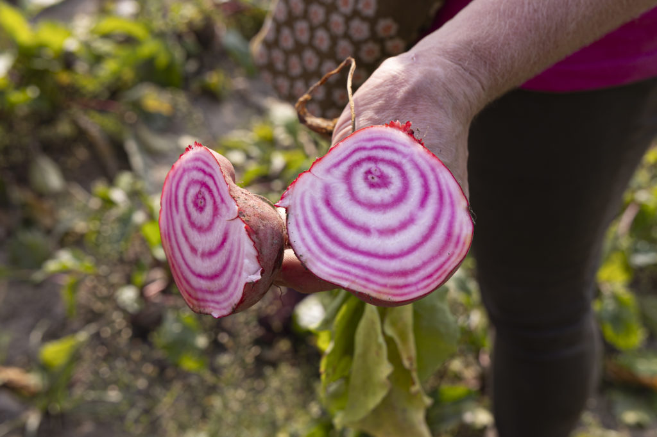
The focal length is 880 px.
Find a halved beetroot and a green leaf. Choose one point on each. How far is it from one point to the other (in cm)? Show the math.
Halved beetroot: at (379, 216), depth ~ 42.9 cm
Green leaf: at (366, 369), depth ~ 57.2 cm
Gap in the image plane ~ 9.9 cm
Depth gap = 57.2 - 42.9 = 14.3 cm
Straight-line distance = sqrt(gap in the image plane**2 + depth gap**2) = sqrt(9.9**2 + 14.3**2) = 17.4 cm
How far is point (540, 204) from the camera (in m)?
0.589
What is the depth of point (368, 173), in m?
0.432
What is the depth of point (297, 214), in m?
0.439
